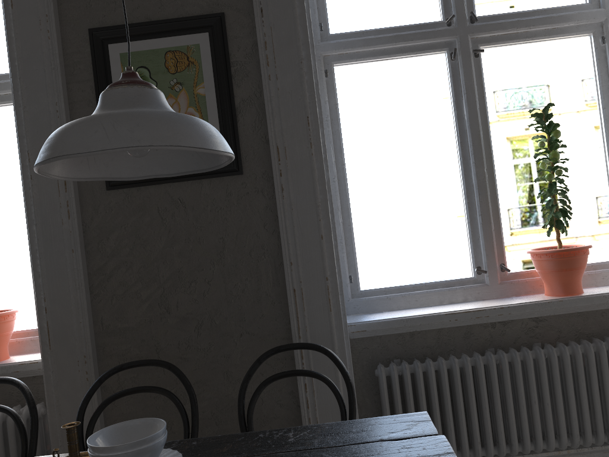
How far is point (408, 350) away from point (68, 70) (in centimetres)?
174

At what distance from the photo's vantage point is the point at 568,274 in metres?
2.17

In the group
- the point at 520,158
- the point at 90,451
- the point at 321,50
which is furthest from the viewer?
the point at 520,158

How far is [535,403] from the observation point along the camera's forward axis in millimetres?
2086

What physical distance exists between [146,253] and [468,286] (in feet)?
4.52

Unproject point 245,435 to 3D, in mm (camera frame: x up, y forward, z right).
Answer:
(-596, 1519, -236)

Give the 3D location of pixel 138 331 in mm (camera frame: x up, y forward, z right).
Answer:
(-390, 1993, -713)

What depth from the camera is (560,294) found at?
2.19 meters

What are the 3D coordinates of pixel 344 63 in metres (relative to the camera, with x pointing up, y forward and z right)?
(0.75, 2.41, 0.08)

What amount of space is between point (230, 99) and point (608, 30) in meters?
1.72

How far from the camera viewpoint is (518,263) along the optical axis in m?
5.93

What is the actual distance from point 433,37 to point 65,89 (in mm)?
1550

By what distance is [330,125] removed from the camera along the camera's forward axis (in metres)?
2.37

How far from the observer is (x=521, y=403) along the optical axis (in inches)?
82.3

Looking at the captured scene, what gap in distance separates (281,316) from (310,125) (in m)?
0.72

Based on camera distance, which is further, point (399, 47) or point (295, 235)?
point (399, 47)

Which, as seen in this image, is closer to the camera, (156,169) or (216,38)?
(156,169)

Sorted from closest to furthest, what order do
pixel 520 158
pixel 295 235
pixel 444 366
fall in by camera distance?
pixel 295 235 < pixel 444 366 < pixel 520 158

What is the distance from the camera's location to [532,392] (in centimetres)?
209

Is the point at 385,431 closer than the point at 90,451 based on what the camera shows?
No

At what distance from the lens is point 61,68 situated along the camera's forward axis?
1984 mm

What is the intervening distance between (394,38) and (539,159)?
833mm

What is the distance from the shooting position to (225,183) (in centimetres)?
200
